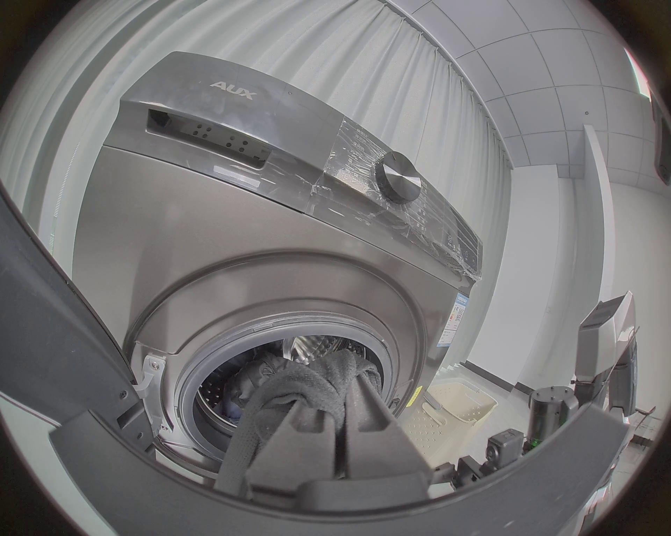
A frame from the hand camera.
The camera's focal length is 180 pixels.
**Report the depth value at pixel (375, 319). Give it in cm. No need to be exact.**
23 centimeters.

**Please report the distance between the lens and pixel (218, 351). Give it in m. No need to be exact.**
0.15 meters.

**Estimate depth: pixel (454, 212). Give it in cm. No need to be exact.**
26 centimeters.

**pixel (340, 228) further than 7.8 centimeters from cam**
Yes.

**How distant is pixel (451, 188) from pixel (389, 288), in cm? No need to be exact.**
122 centimeters.

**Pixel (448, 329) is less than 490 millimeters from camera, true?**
Yes.

